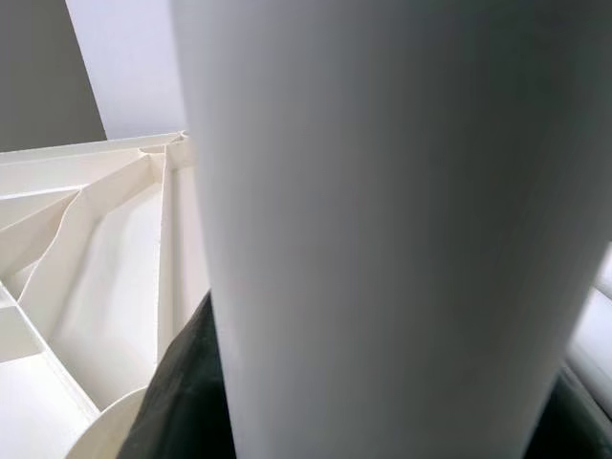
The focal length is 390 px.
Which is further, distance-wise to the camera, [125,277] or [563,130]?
[125,277]

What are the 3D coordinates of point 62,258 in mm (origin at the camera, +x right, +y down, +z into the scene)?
(-159, 23, 253)

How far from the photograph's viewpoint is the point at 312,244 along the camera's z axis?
49mm

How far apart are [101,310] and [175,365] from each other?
0.610 feet

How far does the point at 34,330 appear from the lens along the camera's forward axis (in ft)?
0.641

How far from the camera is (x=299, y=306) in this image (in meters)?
0.053

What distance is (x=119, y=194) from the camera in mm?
345

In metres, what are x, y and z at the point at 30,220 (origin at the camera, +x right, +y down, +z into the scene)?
(-0.182, -0.002, 0.255)

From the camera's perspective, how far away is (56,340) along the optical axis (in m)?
0.200

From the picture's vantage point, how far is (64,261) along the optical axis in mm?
253

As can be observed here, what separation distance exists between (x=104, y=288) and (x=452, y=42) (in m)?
0.248

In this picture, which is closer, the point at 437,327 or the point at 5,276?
the point at 437,327

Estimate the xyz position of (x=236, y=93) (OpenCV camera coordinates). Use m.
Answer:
(-0.008, -0.016, 0.047)

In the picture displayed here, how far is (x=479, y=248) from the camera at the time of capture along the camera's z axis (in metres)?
0.046

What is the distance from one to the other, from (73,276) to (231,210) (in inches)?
9.59

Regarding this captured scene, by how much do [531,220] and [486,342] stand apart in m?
0.018

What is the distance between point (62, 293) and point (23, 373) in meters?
0.051

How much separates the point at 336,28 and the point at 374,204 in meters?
0.019

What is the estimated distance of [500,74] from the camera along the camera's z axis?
0.129 ft

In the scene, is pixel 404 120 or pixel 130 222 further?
pixel 130 222

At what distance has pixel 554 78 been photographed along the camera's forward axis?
0.040 meters
